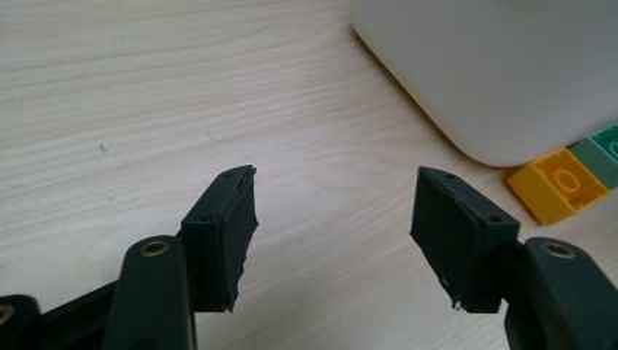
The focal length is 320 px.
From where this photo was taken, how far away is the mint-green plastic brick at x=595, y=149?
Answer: Around 0.183 metres
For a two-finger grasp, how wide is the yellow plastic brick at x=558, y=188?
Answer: Around 0.037 metres
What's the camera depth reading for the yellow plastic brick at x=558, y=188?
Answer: Around 0.165 metres
